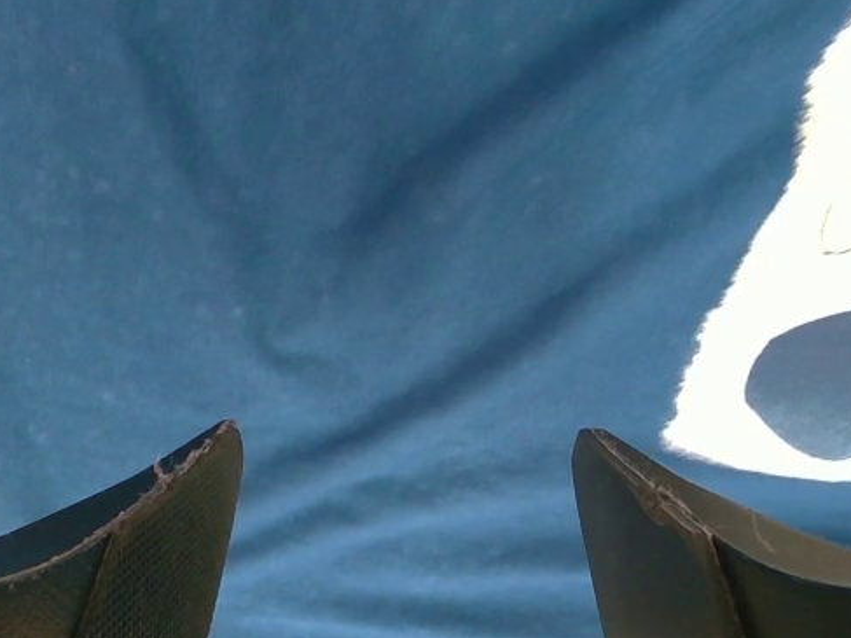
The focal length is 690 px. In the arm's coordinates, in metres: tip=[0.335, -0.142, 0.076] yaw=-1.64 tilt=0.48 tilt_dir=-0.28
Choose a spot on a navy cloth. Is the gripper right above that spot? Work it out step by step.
Navy cloth: pixel (404, 203)
Going straight down, the gripper lands at: (391, 331)
Gap right in the picture ≈ 0.004 m
Gap up in the picture ≈ 0.038 m
Picture right, in the arm's axes = (cos(yaw), sin(yaw)) = (cos(-1.64), sin(-1.64)) = (-0.069, -0.998)
Picture up, in the arm's axes = (-sin(yaw), cos(yaw)) = (0.998, -0.069)
Move = gap right × picture right + gap up × picture up = 0.004 × (-0.069, -0.998) + 0.038 × (0.998, -0.069) = (0.038, -0.007) m
Target = tip + move = (0.335, -0.142) + (0.038, -0.007) = (0.373, -0.149) m
Distance to move = √(0.038² + (-0.007)²) = 0.039 m
Lined up (within 0.02 m)? 0.039 ≥ 0.02, so no
